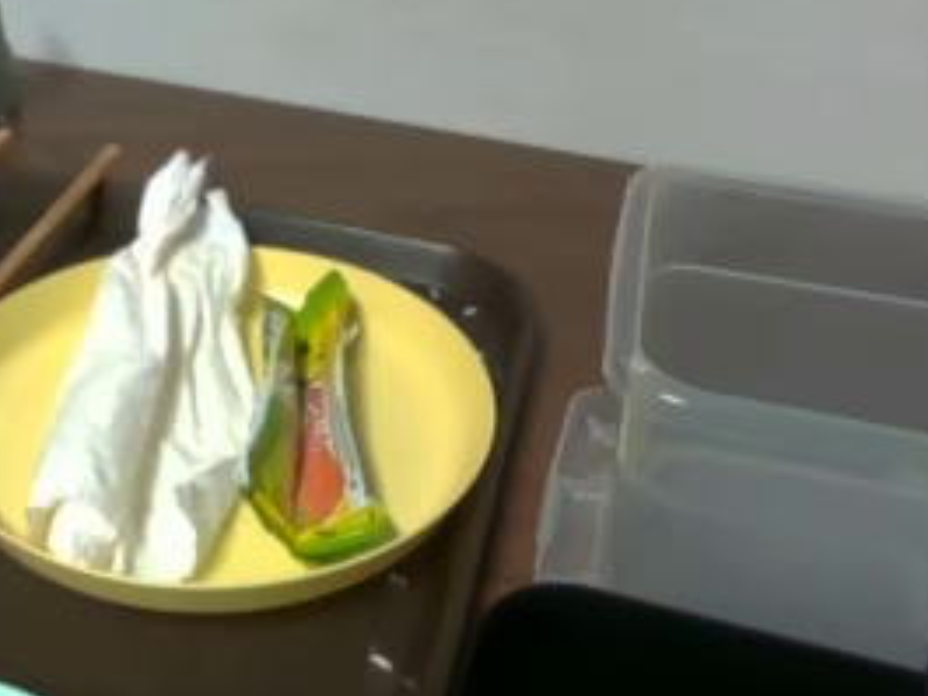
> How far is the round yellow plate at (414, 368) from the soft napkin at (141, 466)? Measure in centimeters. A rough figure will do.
11
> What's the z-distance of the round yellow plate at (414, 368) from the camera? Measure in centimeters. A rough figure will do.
40
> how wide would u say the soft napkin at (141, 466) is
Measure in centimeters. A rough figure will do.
6
